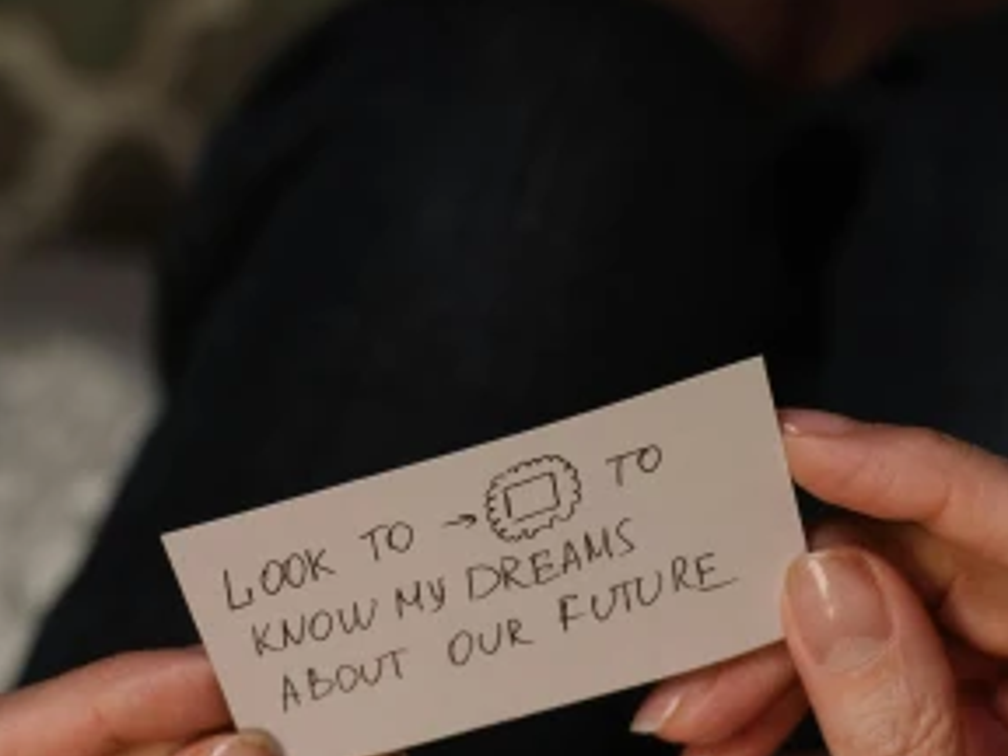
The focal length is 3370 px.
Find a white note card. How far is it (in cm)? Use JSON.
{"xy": [502, 572], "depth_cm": 58.9}
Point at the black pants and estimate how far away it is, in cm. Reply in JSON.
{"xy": [880, 295], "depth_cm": 85.6}
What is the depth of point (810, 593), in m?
0.595
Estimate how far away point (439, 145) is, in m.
0.829
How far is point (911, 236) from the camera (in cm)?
85.9
